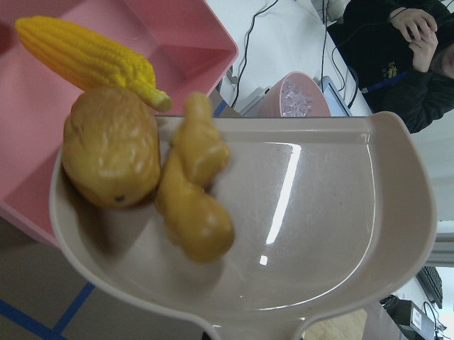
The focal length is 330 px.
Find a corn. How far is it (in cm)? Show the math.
Position in the image: (89, 59)
Edges: (81, 88), (106, 37)
Size in pixels = sqrt((106 - 81)^2 + (88 - 37)^2) = 57 px
True size ≈ 4.8 cm
Depth = focal length * true size / size in pixels = 330 * 4.8 / 57 = 27.8 cm
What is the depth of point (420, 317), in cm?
108.7
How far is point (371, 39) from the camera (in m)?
1.149
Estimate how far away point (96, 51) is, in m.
0.266
